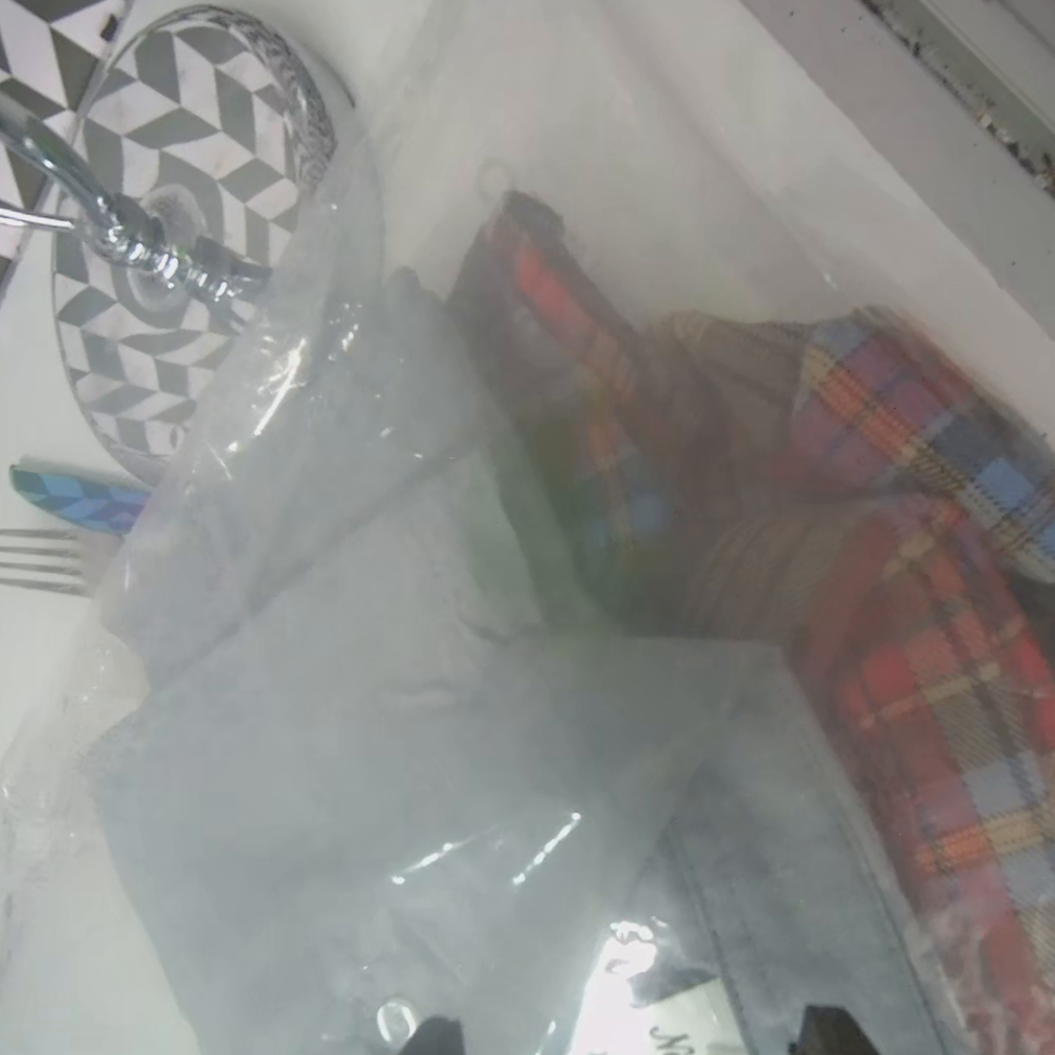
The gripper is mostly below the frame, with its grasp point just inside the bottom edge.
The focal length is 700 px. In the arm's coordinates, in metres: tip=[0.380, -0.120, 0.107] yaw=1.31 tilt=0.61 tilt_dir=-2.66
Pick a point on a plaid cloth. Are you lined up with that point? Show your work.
Plaid cloth: pixel (1028, 857)
Spot straight below the gripper: (718, 799)
Error right in the image ~ 0.067 m
Error up in the image ~ 0.006 m, ignoring height (the point only appears below the landing spot because of the viewpoint)
Image right, in the arm's axes = (cos(yaw), sin(yaw)) = (cos(1.31), sin(1.31)) = (0.258, 0.966)
Image up, in the arm's axes = (-sin(yaw), cos(yaw)) = (-0.966, 0.258)
Move = error right * image right + error up * image up = 0.067 * (0.258, 0.966) + 0.006 * (-0.966, 0.258) = (0.011, 0.066) m
Goal = tip + move = (0.380, -0.120) + (0.011, 0.066) = (0.391, -0.054) m
Length of the move = sqrt(0.011**2 + 0.066**2) = 0.067 m
Lined up (within 0.02 m)? 0.067 >= 0.02, so no
